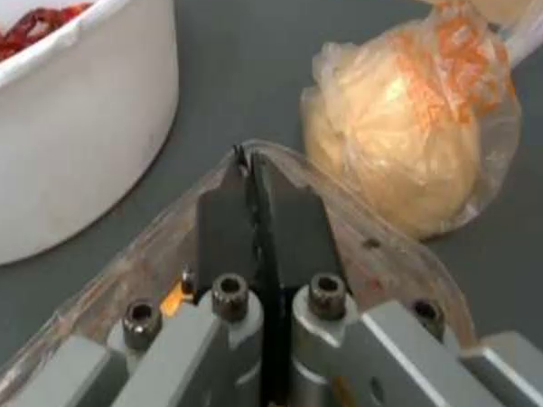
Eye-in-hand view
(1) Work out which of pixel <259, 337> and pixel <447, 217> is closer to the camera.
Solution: I'd say pixel <259, 337>.
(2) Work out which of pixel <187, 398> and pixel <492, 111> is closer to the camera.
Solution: I'd say pixel <187, 398>.
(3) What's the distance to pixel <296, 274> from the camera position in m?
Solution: That's 0.101m.
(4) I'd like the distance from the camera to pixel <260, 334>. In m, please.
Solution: That's 0.092m.
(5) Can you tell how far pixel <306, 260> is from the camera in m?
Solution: About 0.105m.
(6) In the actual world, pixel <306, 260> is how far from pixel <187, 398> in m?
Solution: Around 0.044m.
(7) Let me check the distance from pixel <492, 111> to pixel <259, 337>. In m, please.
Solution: Roughly 0.140m.
